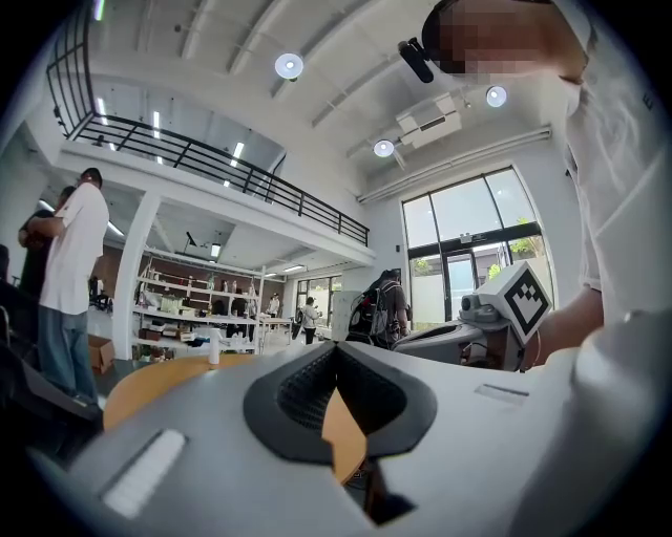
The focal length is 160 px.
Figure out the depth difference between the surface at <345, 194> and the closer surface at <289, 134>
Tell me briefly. The gap is 1.45 m.
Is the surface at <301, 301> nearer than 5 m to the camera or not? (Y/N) N
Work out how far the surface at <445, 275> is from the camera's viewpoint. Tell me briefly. 3.55 m, roughly.
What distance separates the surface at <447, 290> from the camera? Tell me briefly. 3.46 m, roughly.
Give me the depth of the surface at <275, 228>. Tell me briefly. Its depth is about 2.77 m.
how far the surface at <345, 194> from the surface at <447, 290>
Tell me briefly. It comes to 4.07 m.
